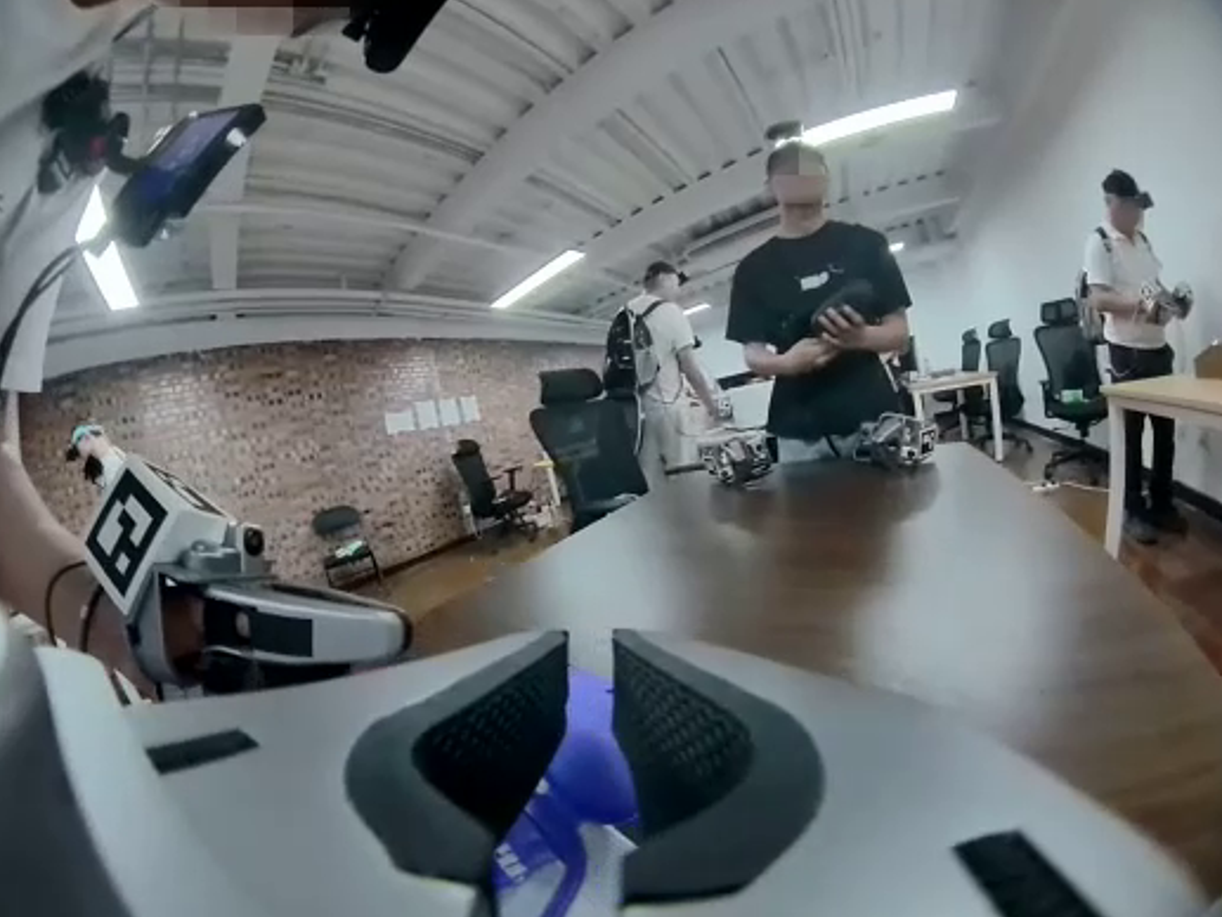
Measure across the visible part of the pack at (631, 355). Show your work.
True size ≈ 42.1 cm
Edge pixels: (629, 390), (634, 312)
Size in the image = √((634 − 629)² + (390 − 312)²) = 78 px
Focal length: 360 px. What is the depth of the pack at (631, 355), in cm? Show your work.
Depth = focal length × true size / size in the image = 360 × 42.1 / 78 = 194.3 cm
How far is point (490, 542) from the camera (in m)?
3.774
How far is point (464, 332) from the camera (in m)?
4.159
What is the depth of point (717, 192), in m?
2.629
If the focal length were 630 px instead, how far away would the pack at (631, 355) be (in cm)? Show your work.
Depth = focal length × true size / size in the image = 630 × 42.1 / 78 = 340.0 cm
